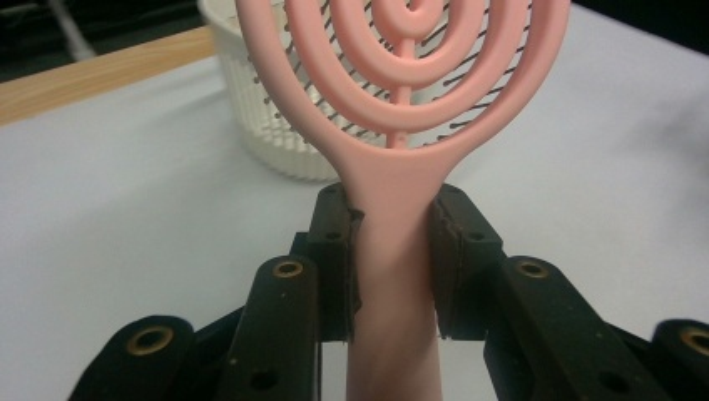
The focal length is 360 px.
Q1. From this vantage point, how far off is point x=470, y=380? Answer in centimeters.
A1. 18.1

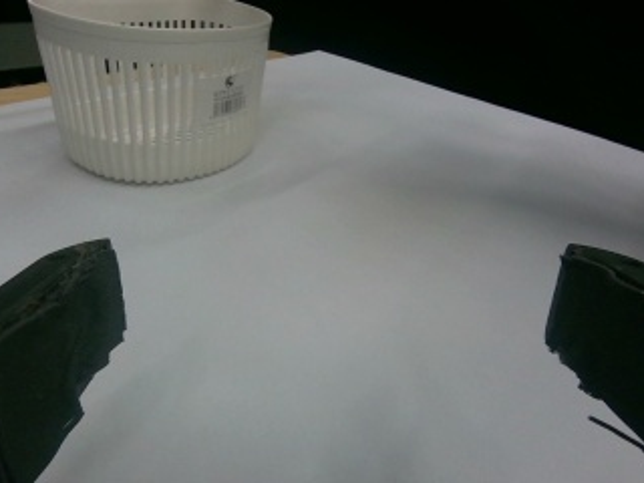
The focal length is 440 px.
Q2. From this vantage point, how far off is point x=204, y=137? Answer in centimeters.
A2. 29.0

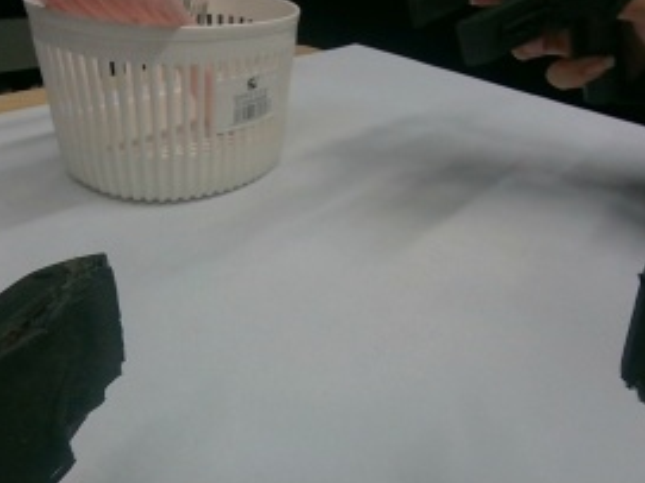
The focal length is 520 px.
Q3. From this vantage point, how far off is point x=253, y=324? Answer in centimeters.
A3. 23.1

